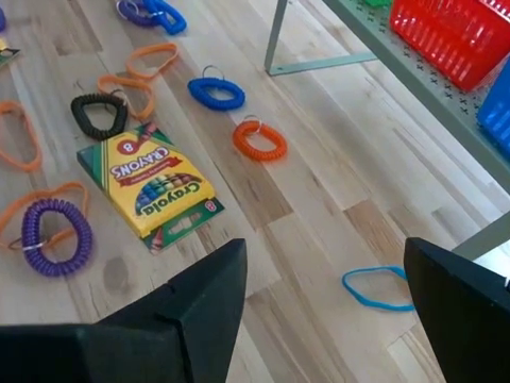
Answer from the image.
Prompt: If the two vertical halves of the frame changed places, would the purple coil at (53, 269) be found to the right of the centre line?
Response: yes

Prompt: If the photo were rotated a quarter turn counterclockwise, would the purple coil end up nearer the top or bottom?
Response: bottom

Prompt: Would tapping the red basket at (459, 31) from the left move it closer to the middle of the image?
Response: no

